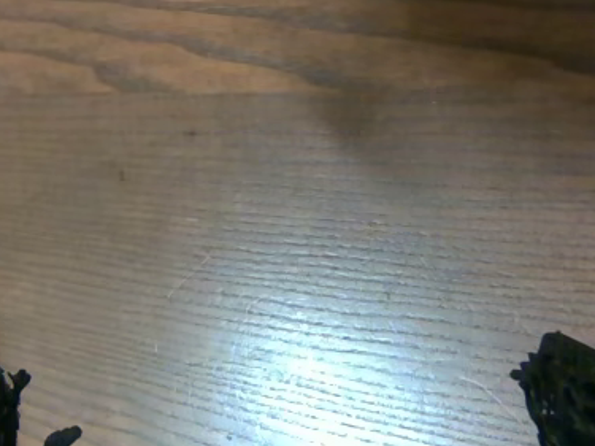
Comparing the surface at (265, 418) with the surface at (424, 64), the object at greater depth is the surface at (265, 418).
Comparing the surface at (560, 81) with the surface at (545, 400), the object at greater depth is the surface at (560, 81).
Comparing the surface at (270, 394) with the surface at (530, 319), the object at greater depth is the surface at (270, 394).
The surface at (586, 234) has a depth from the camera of 177 mm.
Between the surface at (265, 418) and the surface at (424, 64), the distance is 151 mm.
